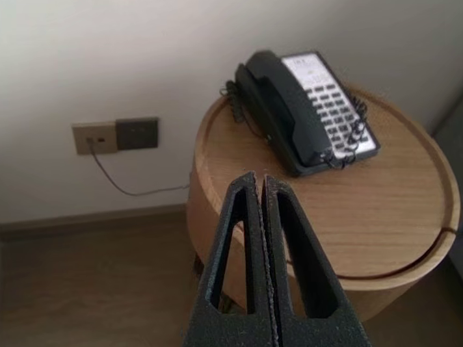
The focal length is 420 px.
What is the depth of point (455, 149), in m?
1.041
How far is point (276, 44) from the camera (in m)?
0.794
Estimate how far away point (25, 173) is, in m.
0.915
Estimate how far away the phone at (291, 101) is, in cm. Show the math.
True size ~ 22.0 cm
Edge pixels: (250, 57), (349, 164)
Apparent size = sqrt((349 - 250)**2 + (164 - 57)**2) = 146 px
Distance = focal length * true size / apparent size = 420 * 22.0 / 146 = 63.3 cm
